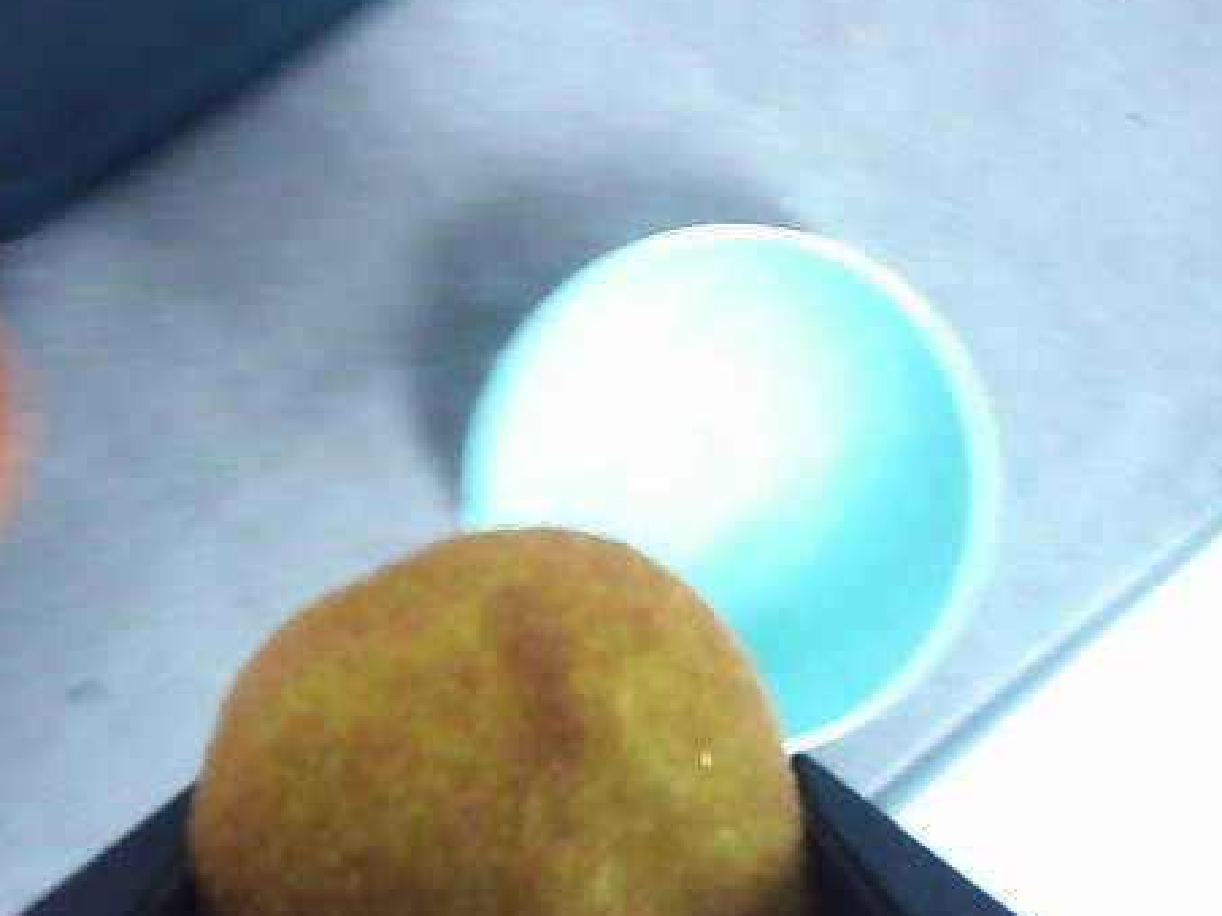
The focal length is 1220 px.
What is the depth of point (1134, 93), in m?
0.346
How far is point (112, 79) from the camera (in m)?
0.303
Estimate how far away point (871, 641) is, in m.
0.291
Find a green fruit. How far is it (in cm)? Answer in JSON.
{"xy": [501, 852], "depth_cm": 8.8}
